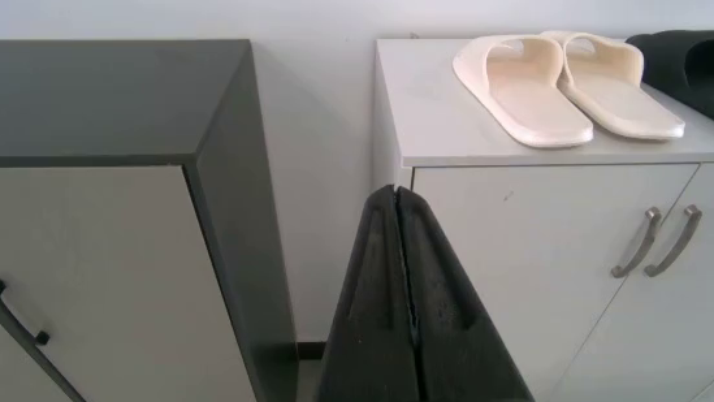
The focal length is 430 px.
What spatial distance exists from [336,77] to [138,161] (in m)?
0.32

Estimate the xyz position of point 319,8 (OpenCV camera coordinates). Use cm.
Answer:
(-4.7, -24.1, 54.2)

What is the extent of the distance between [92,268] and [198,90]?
0.677 feet

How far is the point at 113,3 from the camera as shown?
537 millimetres

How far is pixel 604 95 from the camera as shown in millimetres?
405

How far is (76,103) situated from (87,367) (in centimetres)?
32.5

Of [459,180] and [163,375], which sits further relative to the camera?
[163,375]

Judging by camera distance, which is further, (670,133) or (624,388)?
(624,388)

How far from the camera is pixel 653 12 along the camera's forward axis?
0.56m

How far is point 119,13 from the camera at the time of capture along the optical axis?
1.785 ft

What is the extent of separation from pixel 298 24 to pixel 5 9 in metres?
0.36

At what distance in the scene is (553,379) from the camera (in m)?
0.58

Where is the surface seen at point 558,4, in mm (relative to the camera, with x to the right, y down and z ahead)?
(261, -254, 554)

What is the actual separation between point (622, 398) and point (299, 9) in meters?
0.74

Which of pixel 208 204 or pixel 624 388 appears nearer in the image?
pixel 208 204

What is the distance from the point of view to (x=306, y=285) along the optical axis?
33.68 inches

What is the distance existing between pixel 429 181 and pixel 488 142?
60mm

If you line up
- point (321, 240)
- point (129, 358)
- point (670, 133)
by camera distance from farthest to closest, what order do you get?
point (321, 240)
point (129, 358)
point (670, 133)

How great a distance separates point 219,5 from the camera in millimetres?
541

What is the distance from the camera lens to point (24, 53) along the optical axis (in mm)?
518

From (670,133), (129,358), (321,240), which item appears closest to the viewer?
(670,133)

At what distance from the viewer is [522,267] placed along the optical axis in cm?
43.5

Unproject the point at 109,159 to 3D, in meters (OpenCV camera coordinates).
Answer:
(-0.199, -0.033, 0.345)
